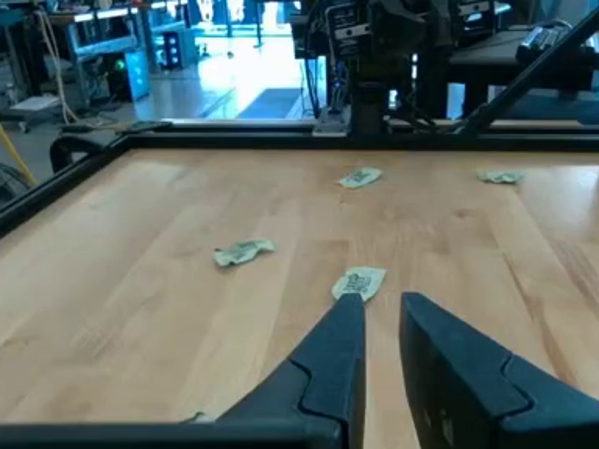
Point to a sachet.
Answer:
(357, 284)

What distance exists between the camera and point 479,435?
6.3 centimetres

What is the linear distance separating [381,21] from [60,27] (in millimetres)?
4382

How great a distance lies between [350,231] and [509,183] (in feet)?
0.750

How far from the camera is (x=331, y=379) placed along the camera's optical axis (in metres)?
0.068

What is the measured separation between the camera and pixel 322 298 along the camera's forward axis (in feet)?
1.296

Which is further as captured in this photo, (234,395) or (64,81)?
(64,81)

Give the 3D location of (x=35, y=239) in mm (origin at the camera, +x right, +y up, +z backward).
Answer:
(-259, -15, -512)

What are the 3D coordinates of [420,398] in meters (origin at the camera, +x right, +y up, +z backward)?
(0.022, -0.031, -0.088)

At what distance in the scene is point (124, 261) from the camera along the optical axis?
464mm

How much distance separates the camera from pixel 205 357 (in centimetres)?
33.9

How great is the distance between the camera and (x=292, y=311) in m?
0.382

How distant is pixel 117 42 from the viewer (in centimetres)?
432.2

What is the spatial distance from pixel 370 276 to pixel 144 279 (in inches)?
7.47

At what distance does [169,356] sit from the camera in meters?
0.343

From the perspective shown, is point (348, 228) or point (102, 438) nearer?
point (102, 438)

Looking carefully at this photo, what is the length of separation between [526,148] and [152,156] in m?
0.537
